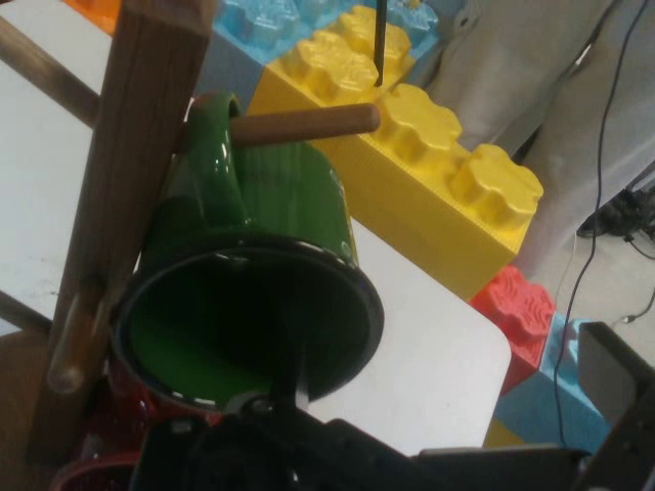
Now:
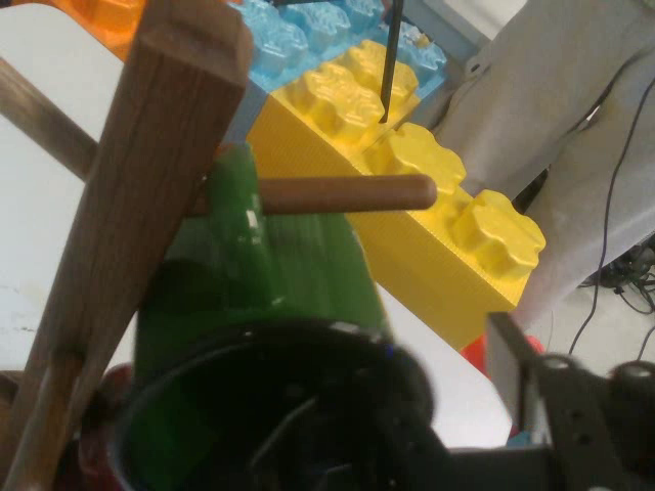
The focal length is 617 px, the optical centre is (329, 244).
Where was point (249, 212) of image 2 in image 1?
[223, 145]
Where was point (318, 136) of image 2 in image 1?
[315, 103]
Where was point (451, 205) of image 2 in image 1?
[449, 161]
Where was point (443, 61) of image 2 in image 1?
[435, 21]
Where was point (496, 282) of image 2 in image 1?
[497, 233]
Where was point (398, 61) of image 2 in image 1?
[389, 24]
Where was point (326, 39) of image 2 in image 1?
[318, 8]
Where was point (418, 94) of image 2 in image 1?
[411, 55]
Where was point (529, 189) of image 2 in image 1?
[528, 140]
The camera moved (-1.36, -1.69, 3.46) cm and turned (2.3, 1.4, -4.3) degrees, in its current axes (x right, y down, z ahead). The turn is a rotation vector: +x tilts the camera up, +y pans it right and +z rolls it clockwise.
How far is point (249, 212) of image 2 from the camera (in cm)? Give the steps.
In image 1: (223, 145)
Lens distortion: small
Corrected for the turn = (223, 145) rotated by (-2.3, -1.4, 4.3) degrees = (215, 162)
Shift in y = 162 - 212 = -50 px
Pixels from centre = 162 - 244 = -82 px
Depth = (focal length * move down - pixels from centre * move ahead) / shift = (617 * (-1.69) - (-82) * 3.46) / (-50) = (-1042.73 - (-283.72)) / (-50) = -759.01 / (-50) = 15.2 cm
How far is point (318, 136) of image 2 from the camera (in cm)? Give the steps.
In image 1: (315, 103)
Lens distortion: small
Corrected for the turn = (315, 103) rotated by (-2.3, -1.4, 4.3) degrees = (310, 128)
Shift in x = 310 - 318 = -8 px, too small to triangulate
Estimated depth ≈ 83.1 cm
